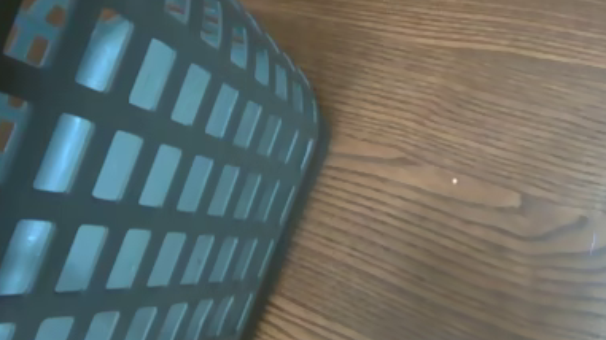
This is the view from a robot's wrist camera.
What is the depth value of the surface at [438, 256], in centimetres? 32.3 centimetres
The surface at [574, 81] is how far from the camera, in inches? 12.0 inches
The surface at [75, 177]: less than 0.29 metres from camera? Yes
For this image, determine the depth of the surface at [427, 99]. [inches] 13.7 inches
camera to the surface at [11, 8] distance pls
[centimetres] 15.4 centimetres
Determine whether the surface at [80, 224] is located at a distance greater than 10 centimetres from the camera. Yes
